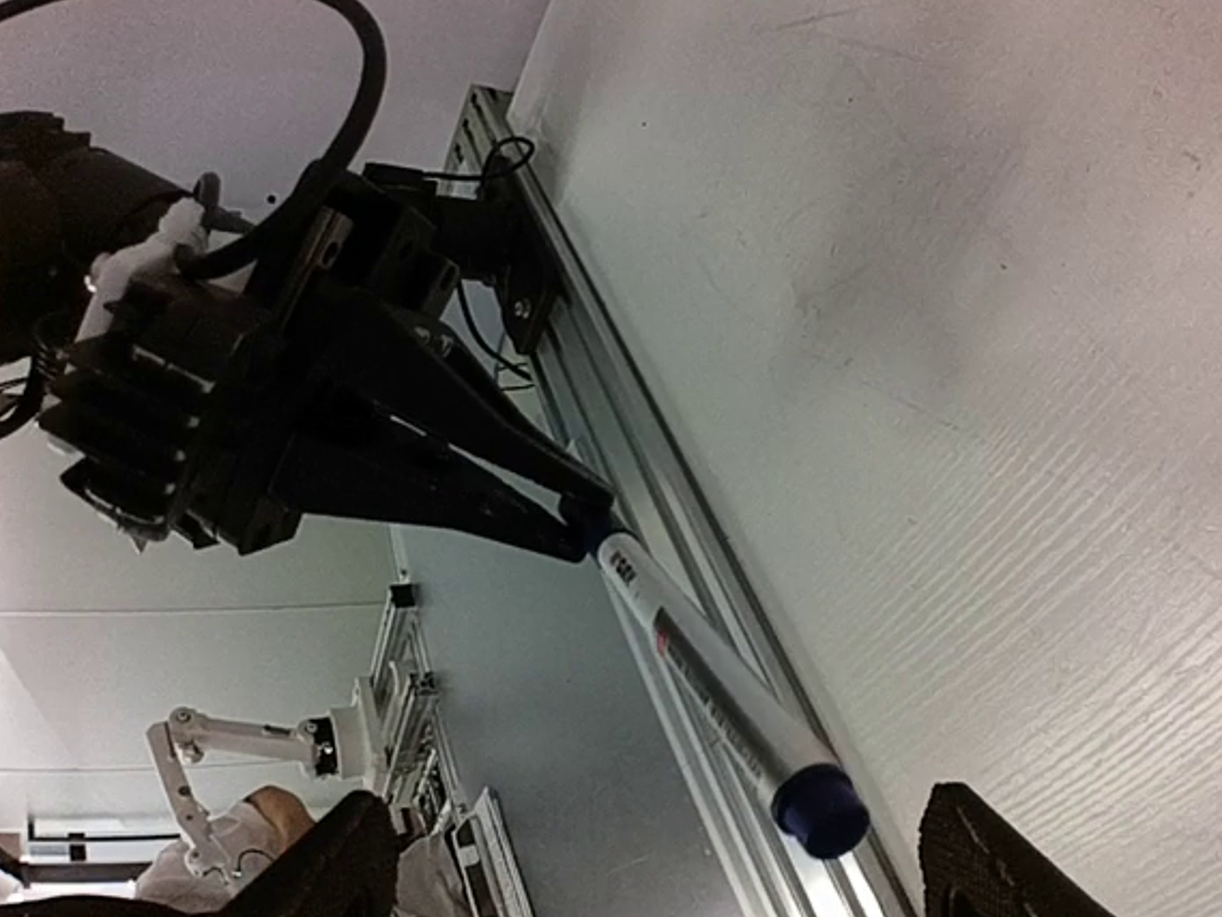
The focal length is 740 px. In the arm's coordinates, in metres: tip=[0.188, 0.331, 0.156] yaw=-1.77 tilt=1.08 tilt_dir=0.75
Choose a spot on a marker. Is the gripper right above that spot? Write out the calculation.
Marker: at (707, 681)
Going straight down, the gripper lands at: (1126, 653)
Error right in the image ≈ -0.006 m
Error up in the image ≈ 0.019 m (measured parallel to the ground, though from here the point appears below the landing spot)
Image right, in the arm's axes = (cos(yaw), sin(yaw)) = (cos(-1.77), sin(-1.77)) = (-0.198, -0.980)
Image up, in the arm's axes = (-sin(yaw), cos(yaw)) = (0.980, -0.198)
Move = error right × image right + error up × image up = -0.006 × (-0.198, -0.980) + 0.019 × (0.980, -0.198) = (0.020, 0.002) m
New position = tip + move = (0.188, 0.331) + (0.020, 0.002) = (0.208, 0.333) m
Distance to move = √(0.020² + 0.002²) = 0.02010 m
Lined up (within 0.02 m)? 0.02010 ≥ 0.02, so no
